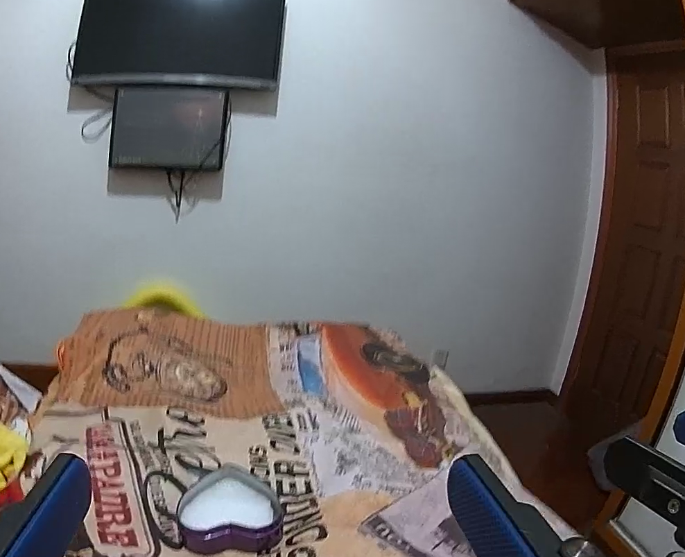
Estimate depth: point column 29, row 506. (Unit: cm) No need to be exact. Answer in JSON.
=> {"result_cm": 6}
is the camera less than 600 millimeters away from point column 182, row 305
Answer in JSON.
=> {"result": false}
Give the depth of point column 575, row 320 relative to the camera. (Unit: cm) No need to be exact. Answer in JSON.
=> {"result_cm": 212}
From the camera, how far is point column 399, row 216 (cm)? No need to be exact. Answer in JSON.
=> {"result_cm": 171}
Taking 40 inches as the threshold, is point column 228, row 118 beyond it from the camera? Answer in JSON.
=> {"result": true}
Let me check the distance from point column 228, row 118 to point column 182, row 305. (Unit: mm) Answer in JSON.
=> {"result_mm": 708}
